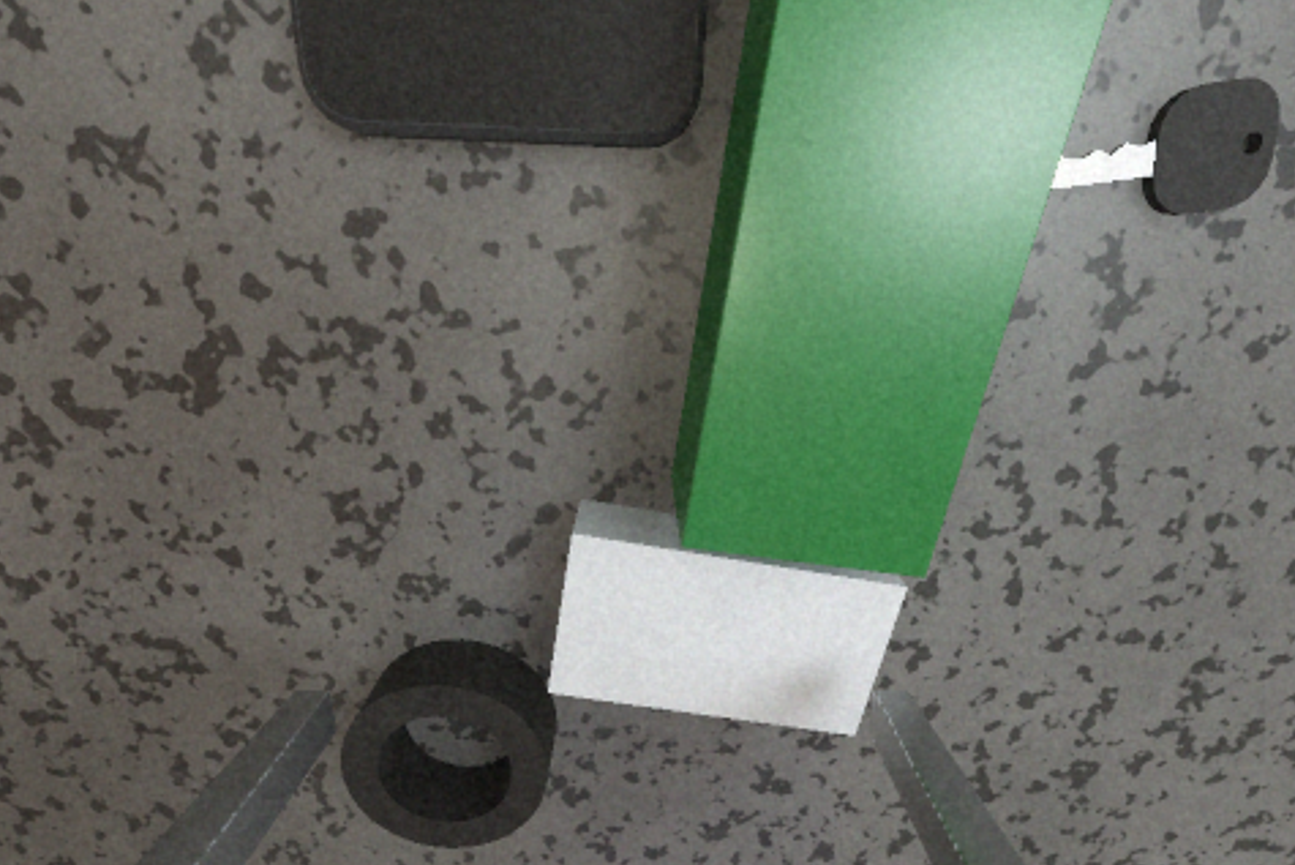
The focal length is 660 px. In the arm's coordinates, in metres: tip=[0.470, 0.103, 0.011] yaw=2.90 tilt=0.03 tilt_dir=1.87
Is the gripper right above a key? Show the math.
Key: at (1192, 148)
Going straight down, the gripper lands at: (606, 663)
Gap right in the picture ~ 0.116 m
Gap up in the picture ~ 0.104 m
Picture right, in the arm's axes = (cos(yaw), sin(yaw)) = (cos(2.90), sin(2.90)) = (-0.971, 0.239)
Picture up, in the arm's axes = (-sin(yaw), cos(yaw)) = (-0.239, -0.971)
Move = gap right * picture right + gap up * picture up = 0.116 * (-0.971, 0.239) + 0.104 * (-0.239, -0.971) = (-0.137, -0.073) m
Goal = tip + move = (0.470, 0.103) + (-0.137, -0.073) = (0.333, 0.030) m
Length of the move = sqrt((-0.137)**2 + (-0.073)**2) = 0.155 m
Lined up (within 0.02 m)? 0.155 >= 0.02, so no
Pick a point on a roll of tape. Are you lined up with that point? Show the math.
Roll of tape: at (440, 787)
Going straight down, the gripper lands at: (606, 663)
Gap right in the picture ~ -0.045 m
Gap up in the picture ~ -0.046 m
Picture right, in the arm's axes = (cos(yaw), sin(yaw)) = (cos(2.90), sin(2.90)) = (-0.971, 0.239)
Picture up, in the arm's axes = (-sin(yaw), cos(yaw)) = (-0.239, -0.971)
Move = gap right * picture right + gap up * picture up = -0.045 * (-0.971, 0.239) + (-0.046) * (-0.239, -0.971) = (0.055, 0.034) m
Goal = tip + move = (0.470, 0.103) + (0.055, 0.034) = (0.525, 0.137) m
Length of the move = sqrt(0.055**2 + 0.034**2) = 0.065 m
Lined up (within 0.02 m)? 0.065 >= 0.02, so no
